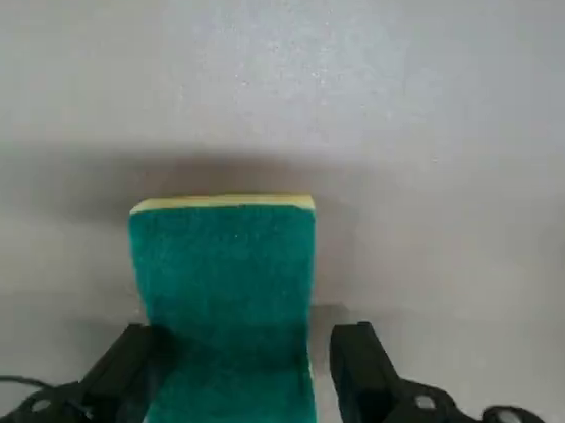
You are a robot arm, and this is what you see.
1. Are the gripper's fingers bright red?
No, the gripper's fingers are black.
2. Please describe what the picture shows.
The picture shows a green and yellow sponge on a plain greyish surface, positioned between the two black fingers of a gripper.
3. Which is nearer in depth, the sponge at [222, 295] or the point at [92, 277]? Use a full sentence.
Between the sponge at [222, 295] and the point at [92, 277], the one more in the foreground is the sponge at [222, 295].
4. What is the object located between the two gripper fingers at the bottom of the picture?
It is a sponge.
